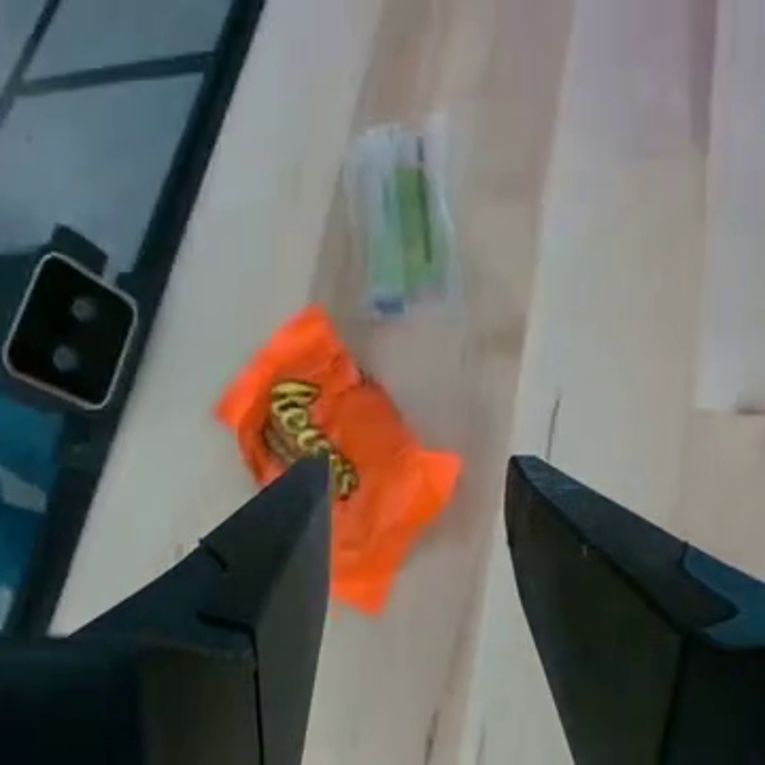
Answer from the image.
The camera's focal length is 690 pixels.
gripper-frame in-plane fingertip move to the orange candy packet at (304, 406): Left 0.030 meters, down 0.021 meters.
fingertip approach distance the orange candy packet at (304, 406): 0.087 meters.
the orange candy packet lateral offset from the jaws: Left 0.030 meters.
